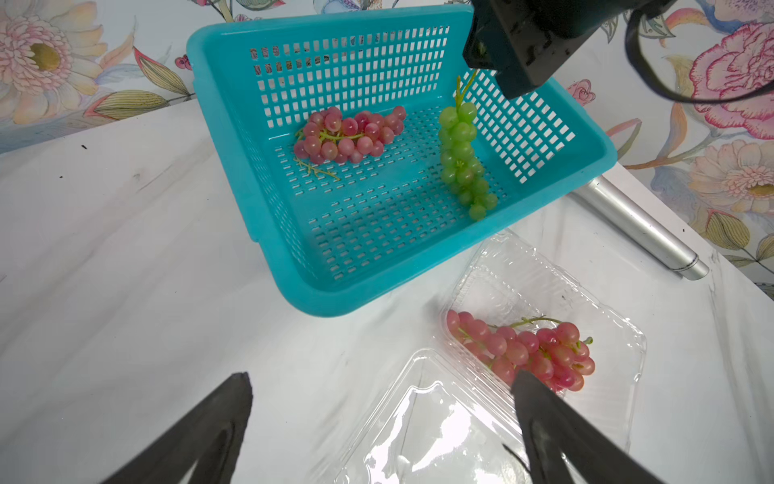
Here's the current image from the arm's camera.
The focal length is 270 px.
**Report the depth value at the teal basket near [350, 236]. Tell me briefly.**
Looks like 28.8 cm.

**Report the depth value at the silver metal cylinder. Tell me briefly.**
Looks like 35.4 cm.

**Does reaching the teal basket mean moving the hand left or right? Answer in a sentence.**
I'd say left.

**what sideways move puts the gripper in line with the silver metal cylinder? Tell me briefly.**
31.7 cm right or so.

